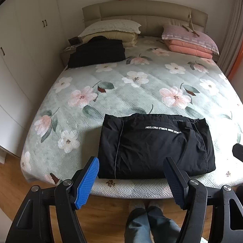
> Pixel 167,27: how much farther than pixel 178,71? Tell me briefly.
The extra depth of pixel 167,27 over pixel 178,71 is 0.175 m.
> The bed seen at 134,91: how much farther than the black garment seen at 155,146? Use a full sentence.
The extra depth of the bed seen at 134,91 over the black garment seen at 155,146 is 0.343 m.
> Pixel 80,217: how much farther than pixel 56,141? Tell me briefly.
The extra depth of pixel 80,217 over pixel 56,141 is 0.154 m.
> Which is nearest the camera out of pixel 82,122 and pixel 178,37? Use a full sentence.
Of pixel 178,37 and pixel 82,122, the one nearer the lens is pixel 82,122.
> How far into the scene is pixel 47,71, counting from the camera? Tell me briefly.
The distance from the camera to pixel 47,71 is 1.554 m.
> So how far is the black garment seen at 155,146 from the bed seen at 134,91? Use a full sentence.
The estimated distance from the bed seen at 134,91 to the black garment seen at 155,146 is 0.459 m.
